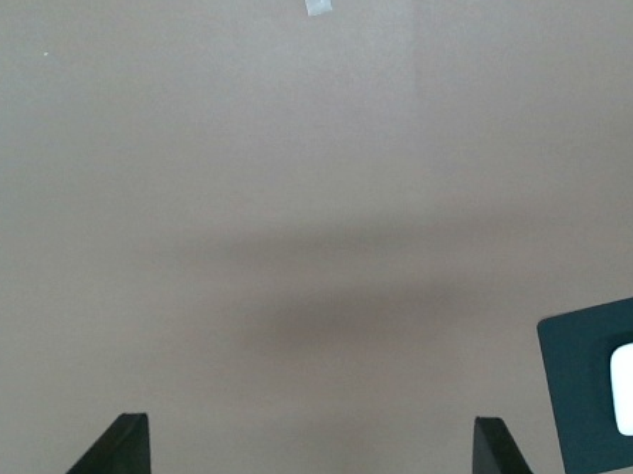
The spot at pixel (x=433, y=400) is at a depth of 624 mm.
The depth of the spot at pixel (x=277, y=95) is 557 mm.
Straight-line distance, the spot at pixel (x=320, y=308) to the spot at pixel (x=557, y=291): 258 mm.
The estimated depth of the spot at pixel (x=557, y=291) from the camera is 583 mm.
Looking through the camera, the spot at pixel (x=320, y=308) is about 607 mm away.
